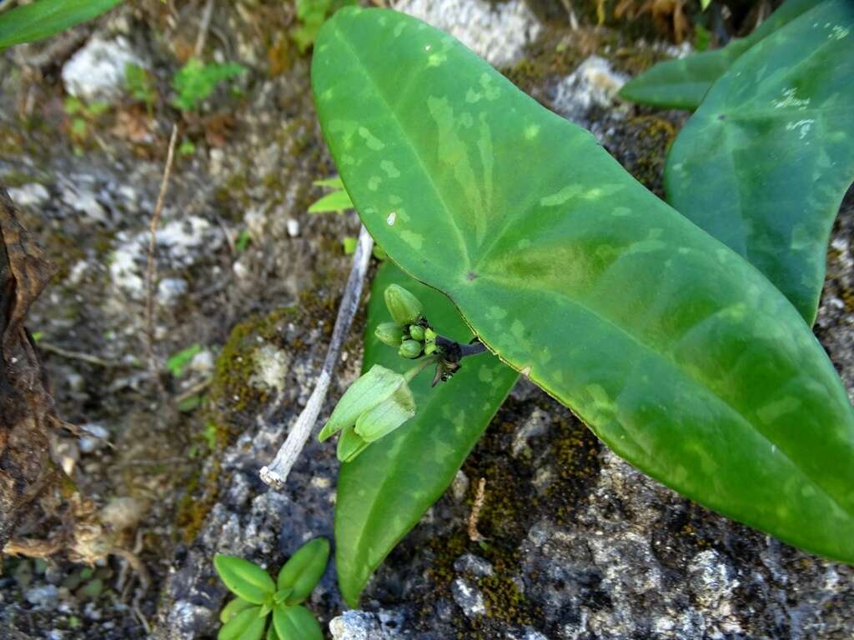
### I'm wondering how far the surface at <473, 34> is from the pale dry stick at <153, 260>. Measure in meters.
approx 0.099 metres

### For this image, is the camera closer to the surface at <439, 409> or not, when compared with the pale dry stick at <153, 260>?
Yes.

### please estimate depth for the surface at <173, 392>
Measure in meters.
It's roughly 0.235 metres from the lens.

### Find the depth of the surface at <44, 63>. Measure in meters.
Its depth is about 0.260 metres.

